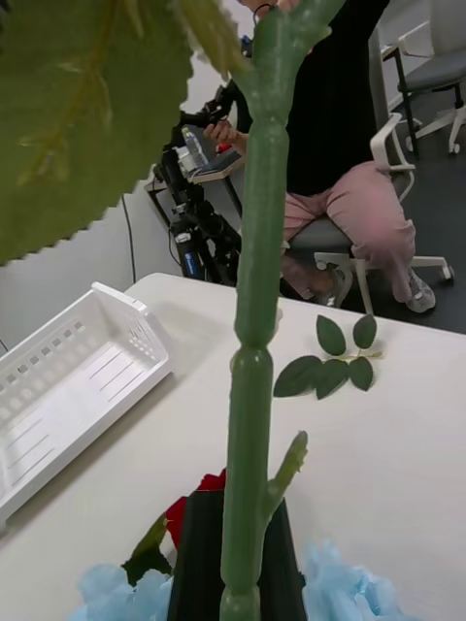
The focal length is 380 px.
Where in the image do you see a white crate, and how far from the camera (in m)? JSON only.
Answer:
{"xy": [73, 398], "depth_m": 0.669}

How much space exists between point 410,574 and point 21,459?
1.834ft

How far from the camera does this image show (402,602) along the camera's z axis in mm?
270

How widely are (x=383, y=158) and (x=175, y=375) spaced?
108.0cm

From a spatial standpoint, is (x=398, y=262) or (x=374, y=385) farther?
(x=398, y=262)

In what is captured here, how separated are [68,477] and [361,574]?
42.5 cm

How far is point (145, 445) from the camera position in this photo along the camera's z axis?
0.512m

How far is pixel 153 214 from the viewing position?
2.405 metres

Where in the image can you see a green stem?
[254, 319]

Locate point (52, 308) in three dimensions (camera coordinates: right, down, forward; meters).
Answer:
(-1.011, -0.021, 2.195)

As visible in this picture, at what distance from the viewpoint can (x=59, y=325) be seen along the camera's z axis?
732mm

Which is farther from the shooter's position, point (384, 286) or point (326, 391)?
point (384, 286)

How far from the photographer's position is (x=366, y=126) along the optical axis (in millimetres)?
1256

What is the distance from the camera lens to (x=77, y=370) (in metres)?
0.737

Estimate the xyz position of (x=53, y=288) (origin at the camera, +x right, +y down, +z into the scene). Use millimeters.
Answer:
(-998, -133, 2180)

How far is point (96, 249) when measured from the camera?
7.498ft

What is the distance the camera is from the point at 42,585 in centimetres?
41.2

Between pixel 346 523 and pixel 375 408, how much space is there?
12.3 centimetres
